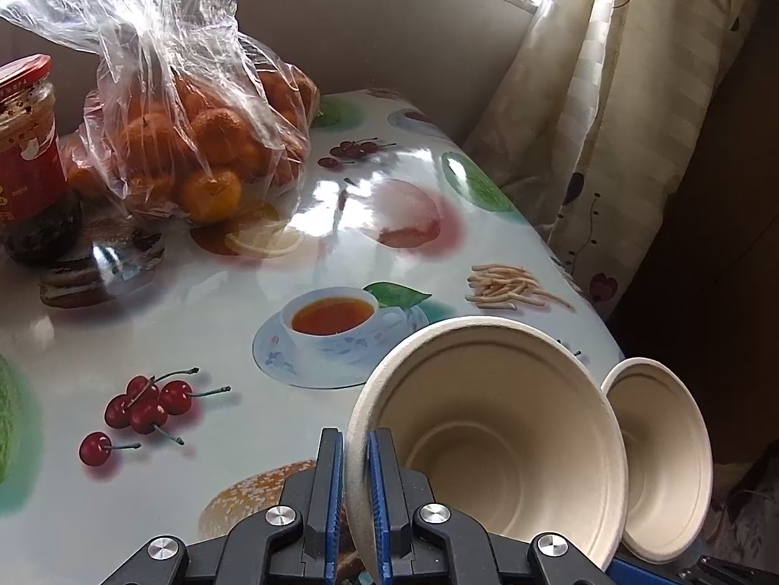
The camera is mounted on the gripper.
Is the white cup located at (355,343) narrow enough to fit between gripper fingers opened all the way to 14 cm? -> Yes.
Going by the image alone, is the paper cup located at (665,437) on the right or the left of the white cup located at (355,343)? -> right
Vertically in the image, from the white cup located at (355,343) to the paper cup located at (665,437): up or down? -> down
